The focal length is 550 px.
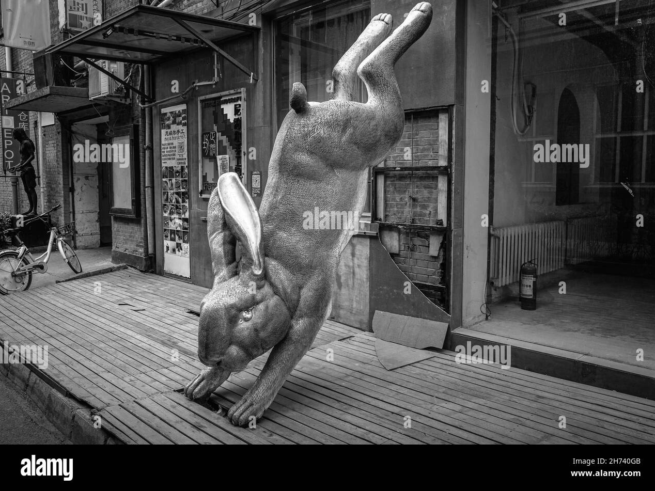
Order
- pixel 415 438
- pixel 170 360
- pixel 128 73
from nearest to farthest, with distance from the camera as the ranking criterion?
pixel 415 438, pixel 170 360, pixel 128 73

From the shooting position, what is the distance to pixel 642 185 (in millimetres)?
8364

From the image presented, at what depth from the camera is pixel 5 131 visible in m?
14.6

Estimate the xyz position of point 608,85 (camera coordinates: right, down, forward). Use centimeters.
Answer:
(394, -225, 775)

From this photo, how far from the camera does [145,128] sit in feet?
33.2

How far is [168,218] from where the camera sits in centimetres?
982

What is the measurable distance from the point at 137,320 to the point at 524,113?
5.58m

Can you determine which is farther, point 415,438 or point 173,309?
point 173,309

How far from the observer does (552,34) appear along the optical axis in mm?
6497

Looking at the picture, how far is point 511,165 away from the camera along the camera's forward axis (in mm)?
6886

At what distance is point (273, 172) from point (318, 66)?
12.1 feet

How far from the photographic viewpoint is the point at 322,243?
4.04 m

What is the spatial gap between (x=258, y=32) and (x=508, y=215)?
419cm

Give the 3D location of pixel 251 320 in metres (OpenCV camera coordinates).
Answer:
(-0.52, 0.51, 3.80)

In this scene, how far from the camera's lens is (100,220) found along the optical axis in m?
13.8

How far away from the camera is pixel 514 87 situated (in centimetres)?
671

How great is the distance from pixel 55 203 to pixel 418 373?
11752 mm

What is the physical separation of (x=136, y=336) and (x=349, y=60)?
390 centimetres

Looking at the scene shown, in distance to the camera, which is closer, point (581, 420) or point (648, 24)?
point (581, 420)

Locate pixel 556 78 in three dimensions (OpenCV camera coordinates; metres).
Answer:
(3.06, -2.23, 7.37)

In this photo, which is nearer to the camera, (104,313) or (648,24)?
(648,24)

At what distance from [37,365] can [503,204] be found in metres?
5.40

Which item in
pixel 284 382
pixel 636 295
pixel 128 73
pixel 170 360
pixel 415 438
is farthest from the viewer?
pixel 128 73
